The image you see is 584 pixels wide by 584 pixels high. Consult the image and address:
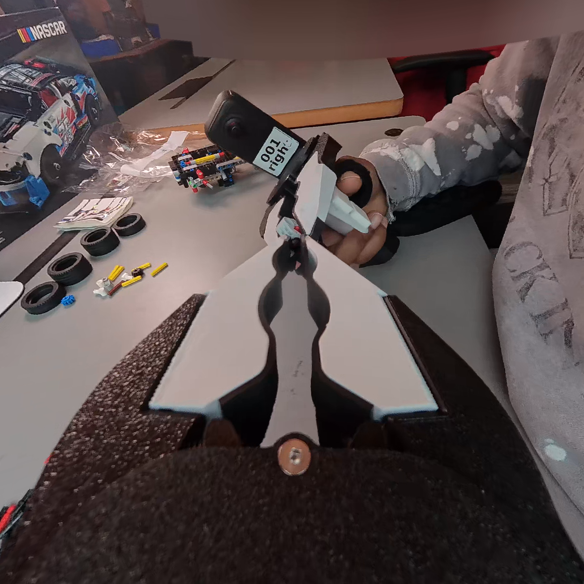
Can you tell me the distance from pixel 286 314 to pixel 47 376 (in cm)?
24.0

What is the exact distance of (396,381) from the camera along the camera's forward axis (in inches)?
2.78

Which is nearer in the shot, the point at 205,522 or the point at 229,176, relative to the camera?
the point at 205,522

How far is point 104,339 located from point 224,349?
29.9 centimetres

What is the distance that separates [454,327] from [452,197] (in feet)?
0.590

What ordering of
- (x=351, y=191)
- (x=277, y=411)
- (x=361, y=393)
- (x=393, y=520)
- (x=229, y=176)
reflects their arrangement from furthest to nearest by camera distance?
(x=229, y=176) > (x=277, y=411) > (x=351, y=191) > (x=361, y=393) > (x=393, y=520)

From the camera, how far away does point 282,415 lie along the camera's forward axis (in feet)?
0.768

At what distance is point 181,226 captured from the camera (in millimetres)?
438

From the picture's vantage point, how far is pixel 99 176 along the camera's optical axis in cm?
56.8

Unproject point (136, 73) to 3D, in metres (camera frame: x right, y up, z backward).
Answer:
(-1.433, 2.020, -2.575)

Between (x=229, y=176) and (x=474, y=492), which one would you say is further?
(x=229, y=176)

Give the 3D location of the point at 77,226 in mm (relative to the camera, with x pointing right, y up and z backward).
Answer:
(-343, 107, -470)

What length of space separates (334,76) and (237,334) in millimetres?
896

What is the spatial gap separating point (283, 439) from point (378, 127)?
580 millimetres

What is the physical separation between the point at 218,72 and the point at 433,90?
2.511 feet

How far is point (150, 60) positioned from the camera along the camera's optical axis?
2708 mm

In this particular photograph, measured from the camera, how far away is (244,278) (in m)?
0.104

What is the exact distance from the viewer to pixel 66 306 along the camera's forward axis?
0.361 meters

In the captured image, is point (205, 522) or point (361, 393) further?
point (361, 393)

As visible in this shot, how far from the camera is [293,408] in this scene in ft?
0.772

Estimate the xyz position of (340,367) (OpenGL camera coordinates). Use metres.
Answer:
(0.012, -0.019, -0.074)

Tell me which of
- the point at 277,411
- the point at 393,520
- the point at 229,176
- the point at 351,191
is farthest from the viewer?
the point at 229,176

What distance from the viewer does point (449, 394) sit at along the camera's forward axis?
0.068m
